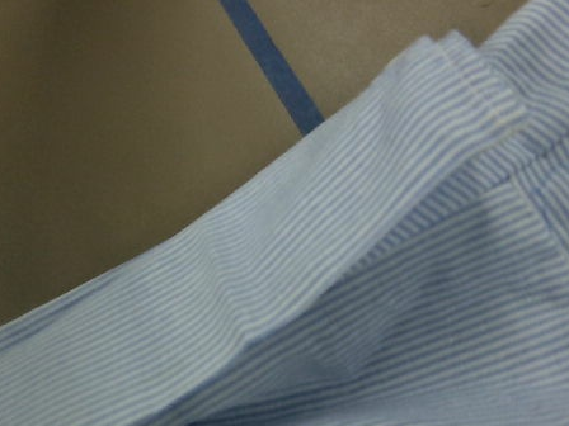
Operator: Estimate the camera's range to the spot at <300, 396>. Answer in a sentence.
Robot: I'd say 16.2 cm.
Operator: How far back from the lens is the spot at <34, 113>? Answer in a sentence.
Robot: That's 24.7 cm.
Operator: Of the spot at <146, 17> and the spot at <503, 74>, which sits deeper in the scene? Answer in a sentence.
Robot: I'd go with the spot at <146, 17>.
Operator: What's the distance from my viewpoint to the spot at <6, 104>? Tell me briefly.
Robot: Close to 25.2 cm.
Operator: How far from the camera would you say the spot at <282, 46> is? Answer in a sentence.
Robot: That's 23.5 cm.
Operator: What distance is the spot at <211, 150> from the camera at? Tell me briefly.
Robot: About 22.3 cm.
Operator: If you measured straight from the spot at <6, 104> to the spot at <146, 17> with a ruler, what would you get? Tell me briefly.
Robot: About 7.2 cm, straight-line.
